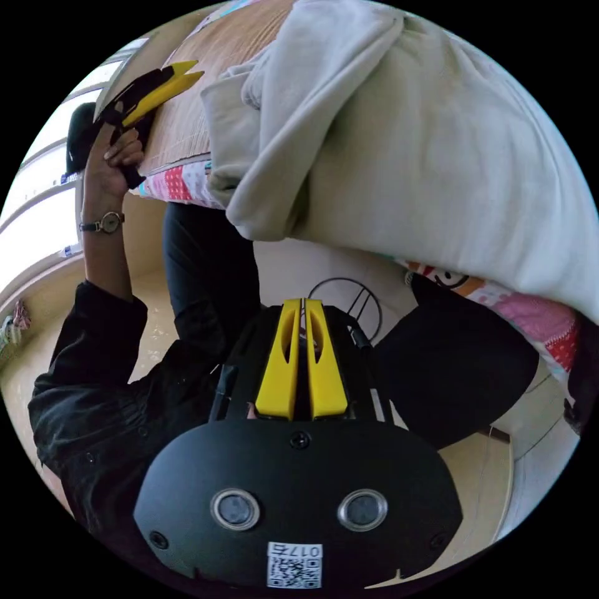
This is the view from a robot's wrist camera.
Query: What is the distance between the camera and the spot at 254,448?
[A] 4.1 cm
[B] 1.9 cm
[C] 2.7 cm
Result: [A] 4.1 cm
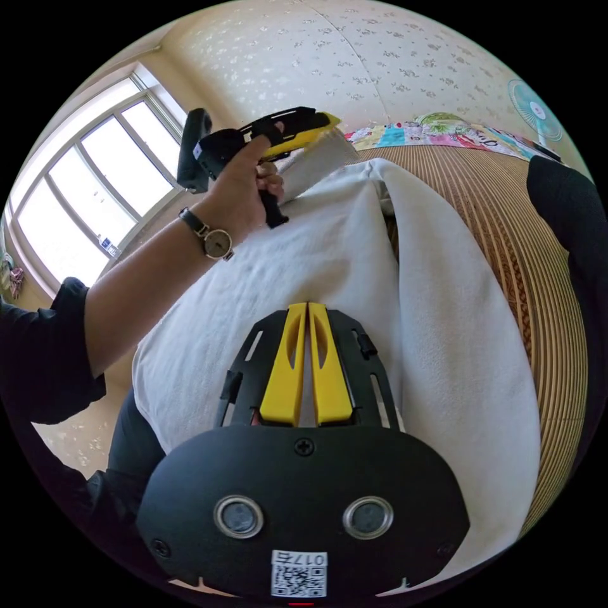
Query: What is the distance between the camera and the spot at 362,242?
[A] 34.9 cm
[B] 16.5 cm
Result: [B] 16.5 cm
